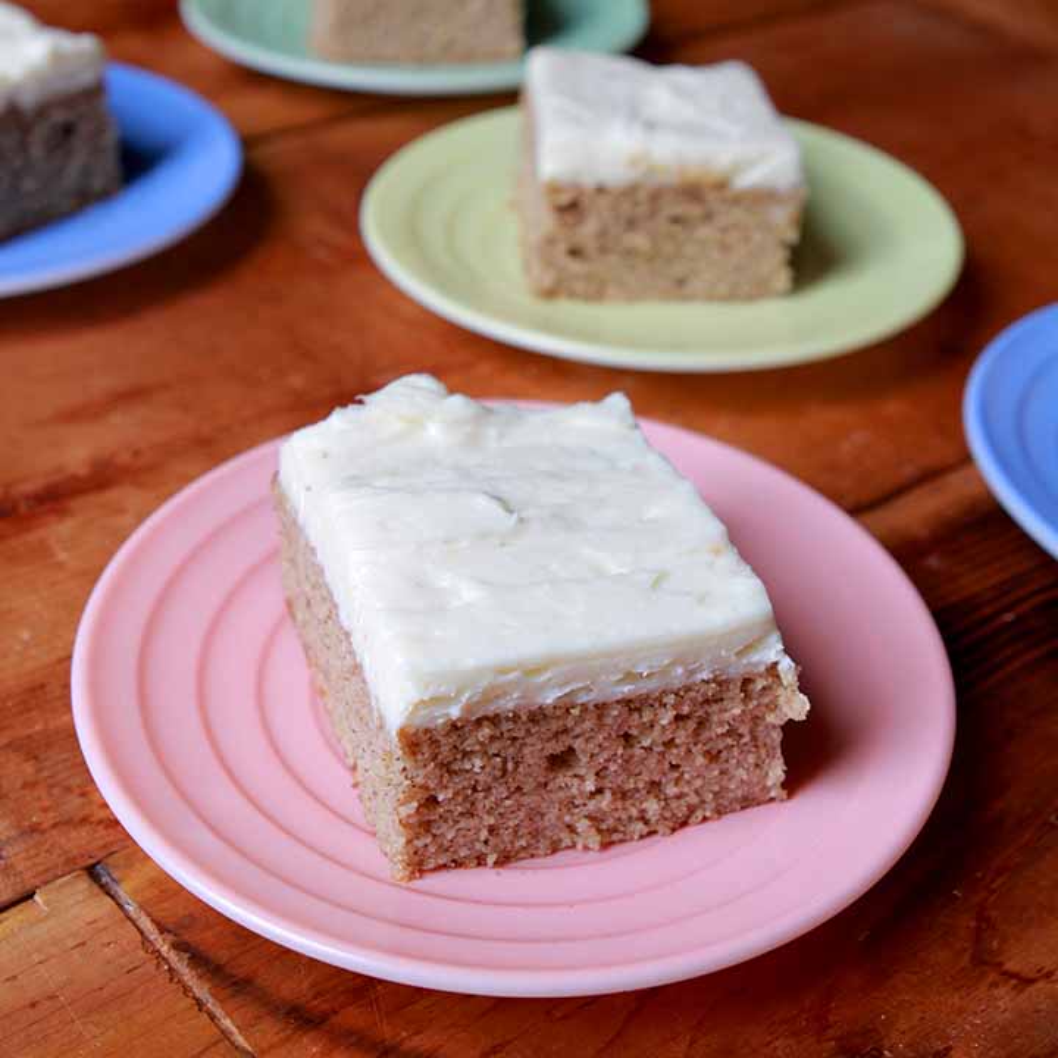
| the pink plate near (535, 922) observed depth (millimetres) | 399 |
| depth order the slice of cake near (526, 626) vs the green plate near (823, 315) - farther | green plate |
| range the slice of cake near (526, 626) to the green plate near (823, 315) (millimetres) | 233 |
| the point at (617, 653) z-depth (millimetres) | 401 |
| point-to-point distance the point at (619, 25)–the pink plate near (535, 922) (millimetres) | 472 |
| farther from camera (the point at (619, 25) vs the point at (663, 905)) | point at (619, 25) |
